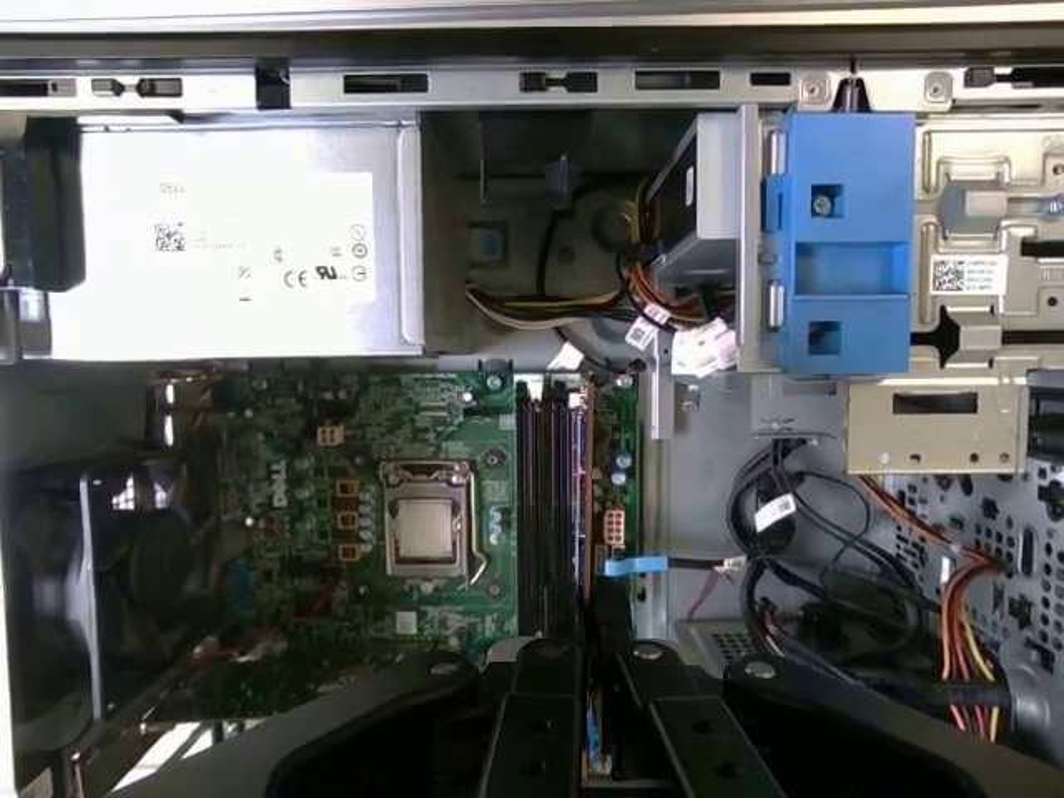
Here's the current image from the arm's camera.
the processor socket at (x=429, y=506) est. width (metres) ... 0.050
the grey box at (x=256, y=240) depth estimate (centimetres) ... 22.1
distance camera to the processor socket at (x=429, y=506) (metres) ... 0.368
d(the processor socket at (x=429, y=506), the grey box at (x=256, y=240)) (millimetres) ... 188
